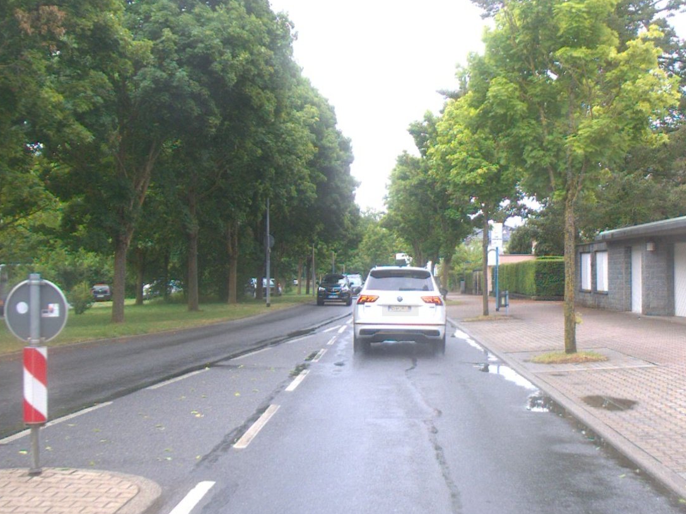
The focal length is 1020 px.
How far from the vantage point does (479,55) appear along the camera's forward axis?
1874 centimetres

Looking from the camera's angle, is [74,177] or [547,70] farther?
[74,177]

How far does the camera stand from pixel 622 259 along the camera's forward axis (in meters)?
33.1

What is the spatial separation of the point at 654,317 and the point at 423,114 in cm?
3013

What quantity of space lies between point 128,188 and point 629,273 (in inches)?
629

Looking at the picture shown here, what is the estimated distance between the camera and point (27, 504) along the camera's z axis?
22.8 feet

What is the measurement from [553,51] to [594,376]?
22.0ft

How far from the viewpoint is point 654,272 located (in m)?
29.8

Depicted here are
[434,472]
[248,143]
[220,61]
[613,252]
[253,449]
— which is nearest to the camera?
[434,472]

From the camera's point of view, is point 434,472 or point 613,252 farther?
point 613,252

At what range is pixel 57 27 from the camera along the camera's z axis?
19.3 meters

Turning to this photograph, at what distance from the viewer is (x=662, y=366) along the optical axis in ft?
49.6

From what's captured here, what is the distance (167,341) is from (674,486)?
1646 centimetres

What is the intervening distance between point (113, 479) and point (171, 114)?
20.6 metres

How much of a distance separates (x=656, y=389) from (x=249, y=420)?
5.47m

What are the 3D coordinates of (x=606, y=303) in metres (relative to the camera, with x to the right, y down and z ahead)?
(9.38, 1.60, 35.65)

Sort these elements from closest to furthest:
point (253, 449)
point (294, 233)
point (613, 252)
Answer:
point (253, 449), point (613, 252), point (294, 233)

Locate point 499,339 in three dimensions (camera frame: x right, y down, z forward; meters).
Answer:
(3.63, 1.82, 23.38)

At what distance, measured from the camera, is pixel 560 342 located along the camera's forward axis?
21.3 meters

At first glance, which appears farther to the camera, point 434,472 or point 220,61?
point 220,61

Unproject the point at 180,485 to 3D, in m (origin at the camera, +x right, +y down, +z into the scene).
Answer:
(-1.14, 1.54, 7.25)

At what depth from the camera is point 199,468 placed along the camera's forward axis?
7.98 metres

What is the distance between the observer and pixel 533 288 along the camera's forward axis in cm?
5391
